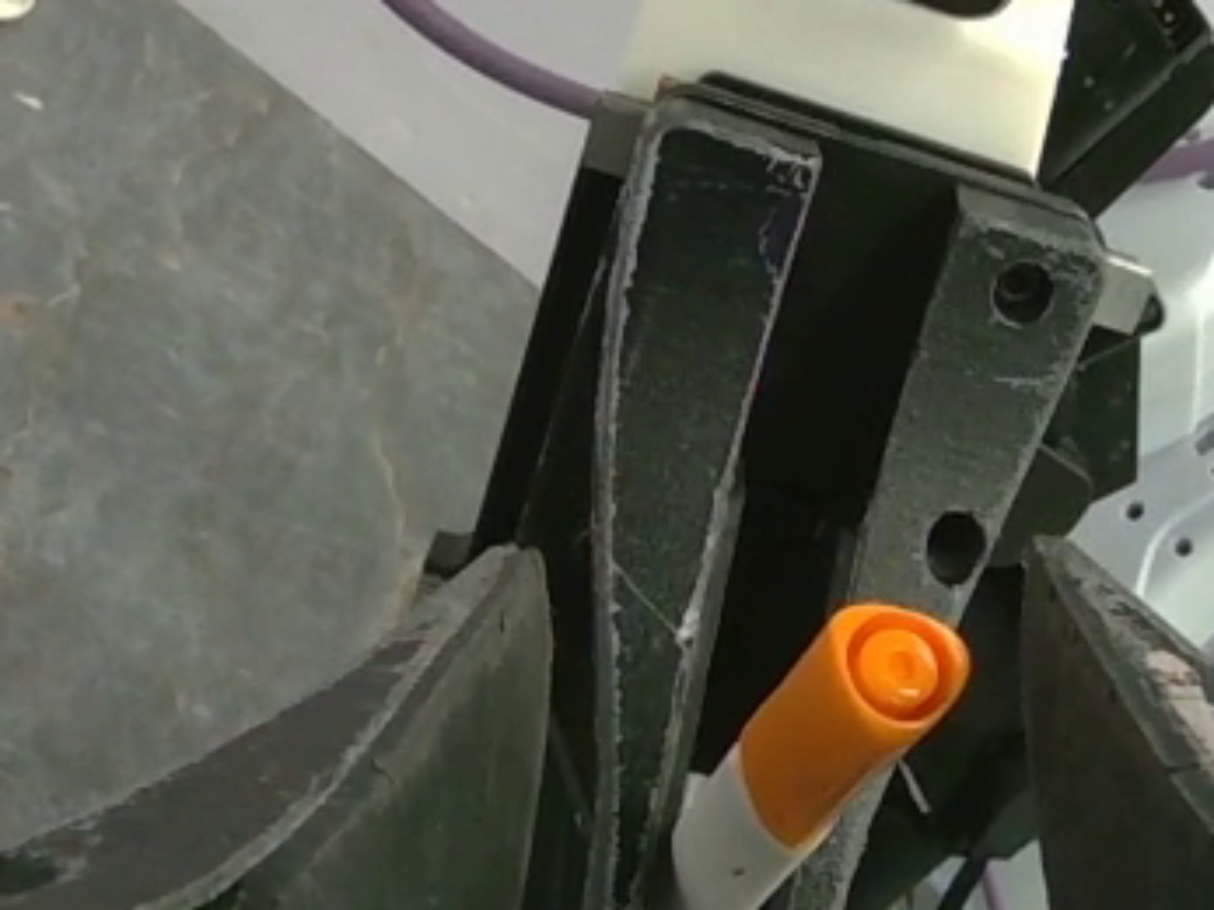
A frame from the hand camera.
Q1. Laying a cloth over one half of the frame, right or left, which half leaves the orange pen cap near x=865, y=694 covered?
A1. right

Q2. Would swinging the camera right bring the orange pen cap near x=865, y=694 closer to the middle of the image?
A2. yes

